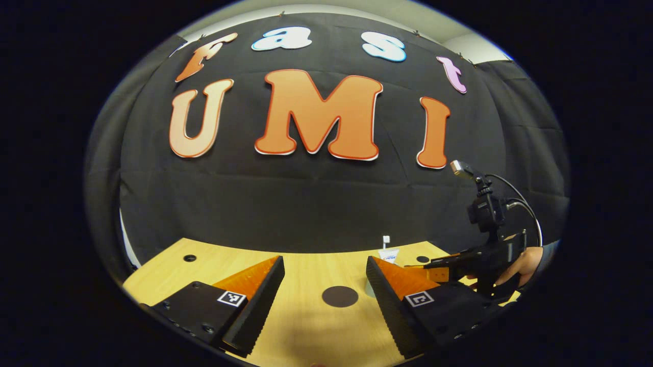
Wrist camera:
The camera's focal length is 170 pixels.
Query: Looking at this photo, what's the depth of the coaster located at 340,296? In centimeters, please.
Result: Roughly 34.1 cm.
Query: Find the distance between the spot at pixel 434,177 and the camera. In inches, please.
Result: Roughly 22.0 in.
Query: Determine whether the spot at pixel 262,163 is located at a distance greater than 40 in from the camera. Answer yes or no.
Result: No.
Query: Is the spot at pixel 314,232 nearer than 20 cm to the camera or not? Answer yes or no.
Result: No.
